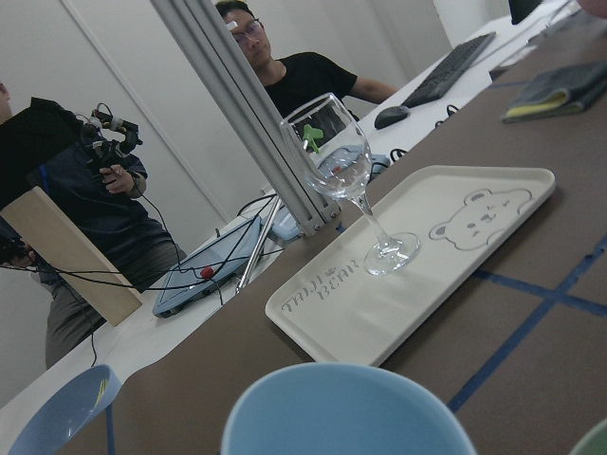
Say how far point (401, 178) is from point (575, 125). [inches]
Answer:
9.1
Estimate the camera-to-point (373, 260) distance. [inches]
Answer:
20.4
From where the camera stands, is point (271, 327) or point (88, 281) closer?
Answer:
point (271, 327)
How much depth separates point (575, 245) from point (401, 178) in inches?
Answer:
11.8
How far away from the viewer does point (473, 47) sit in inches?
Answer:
53.7
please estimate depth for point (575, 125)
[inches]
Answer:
20.5
